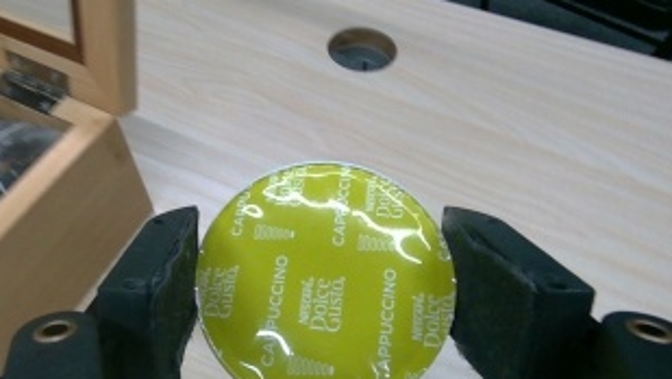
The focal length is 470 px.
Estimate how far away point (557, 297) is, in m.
0.066
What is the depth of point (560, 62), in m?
0.331
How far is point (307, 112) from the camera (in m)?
0.306
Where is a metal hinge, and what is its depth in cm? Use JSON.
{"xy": [33, 83], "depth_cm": 21.6}
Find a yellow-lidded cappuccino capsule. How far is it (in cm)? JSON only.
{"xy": [325, 279], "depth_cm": 8.2}
